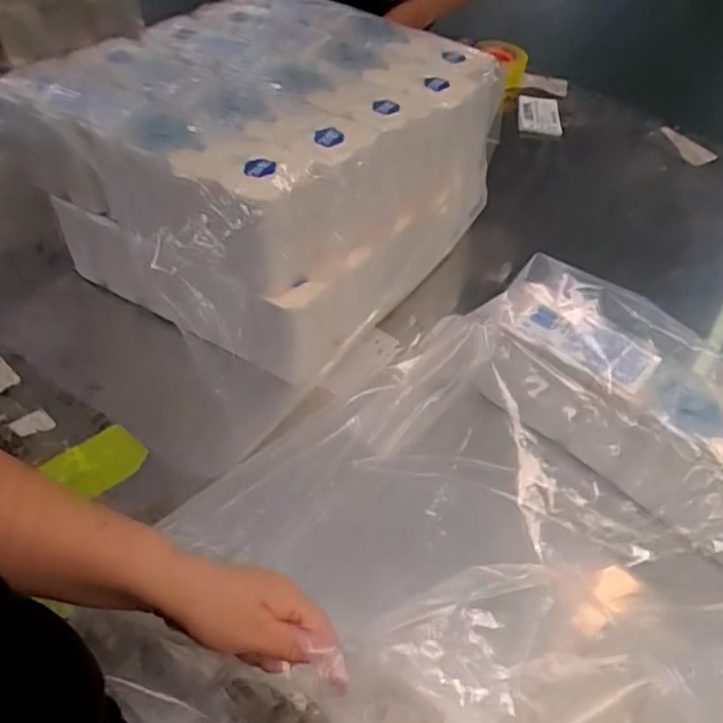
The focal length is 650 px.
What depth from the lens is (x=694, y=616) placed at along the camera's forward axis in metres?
0.637

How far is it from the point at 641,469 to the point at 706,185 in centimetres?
72.0

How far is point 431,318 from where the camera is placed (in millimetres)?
920

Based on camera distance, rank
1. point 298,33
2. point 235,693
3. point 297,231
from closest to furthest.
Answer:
point 235,693 < point 297,231 < point 298,33

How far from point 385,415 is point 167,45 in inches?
19.63

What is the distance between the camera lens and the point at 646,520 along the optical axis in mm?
661

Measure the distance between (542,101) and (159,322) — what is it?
906 mm

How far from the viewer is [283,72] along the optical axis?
758 millimetres

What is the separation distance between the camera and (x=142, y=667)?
1.853ft

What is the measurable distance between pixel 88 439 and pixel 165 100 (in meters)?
0.377

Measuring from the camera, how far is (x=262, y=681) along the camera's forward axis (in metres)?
0.580

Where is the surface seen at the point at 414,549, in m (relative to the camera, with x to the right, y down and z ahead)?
(0.056, 0.199, 0.694)

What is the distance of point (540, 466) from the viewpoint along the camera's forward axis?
678 mm

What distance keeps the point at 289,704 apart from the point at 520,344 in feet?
1.350

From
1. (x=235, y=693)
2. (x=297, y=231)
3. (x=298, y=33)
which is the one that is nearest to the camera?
(x=235, y=693)

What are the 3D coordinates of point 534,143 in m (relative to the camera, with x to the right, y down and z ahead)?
(0.331, -0.418, 1.241)

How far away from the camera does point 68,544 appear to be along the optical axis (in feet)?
1.372

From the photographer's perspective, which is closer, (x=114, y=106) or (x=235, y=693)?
(x=235, y=693)

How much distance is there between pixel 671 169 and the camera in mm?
1233

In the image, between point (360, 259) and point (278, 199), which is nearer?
point (278, 199)

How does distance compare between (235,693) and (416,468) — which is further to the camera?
(416,468)

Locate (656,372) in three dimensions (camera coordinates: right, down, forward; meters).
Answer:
(0.315, 0.012, 0.691)

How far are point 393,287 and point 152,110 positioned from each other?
0.369m
